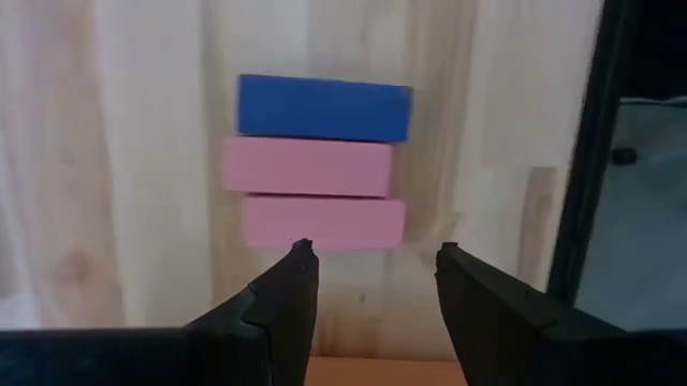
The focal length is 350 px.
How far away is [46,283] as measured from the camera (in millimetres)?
168

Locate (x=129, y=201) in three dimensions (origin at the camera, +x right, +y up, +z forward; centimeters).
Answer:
(-10.3, -0.2, 16.3)

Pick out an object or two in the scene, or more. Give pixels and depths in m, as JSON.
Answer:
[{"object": "blue block", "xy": [323, 109], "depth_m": 0.151}]

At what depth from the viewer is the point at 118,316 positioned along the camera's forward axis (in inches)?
6.95

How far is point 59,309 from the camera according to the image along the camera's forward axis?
172mm

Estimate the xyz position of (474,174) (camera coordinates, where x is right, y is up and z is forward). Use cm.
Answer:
(6.6, 1.1, 17.8)

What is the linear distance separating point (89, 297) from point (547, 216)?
0.795 ft

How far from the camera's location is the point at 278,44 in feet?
0.505

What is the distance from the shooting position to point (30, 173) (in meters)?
0.156

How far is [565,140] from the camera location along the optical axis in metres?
0.179

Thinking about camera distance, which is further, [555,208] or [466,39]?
[555,208]

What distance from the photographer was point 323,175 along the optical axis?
15.6 cm

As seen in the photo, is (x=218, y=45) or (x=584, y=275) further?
(x=584, y=275)

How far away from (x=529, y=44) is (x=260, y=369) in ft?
0.591

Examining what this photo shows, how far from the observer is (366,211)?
0.531 ft

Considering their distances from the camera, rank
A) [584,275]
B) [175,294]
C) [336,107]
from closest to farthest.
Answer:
[336,107], [175,294], [584,275]

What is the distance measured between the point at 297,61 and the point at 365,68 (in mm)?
31

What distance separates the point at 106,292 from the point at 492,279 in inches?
7.18
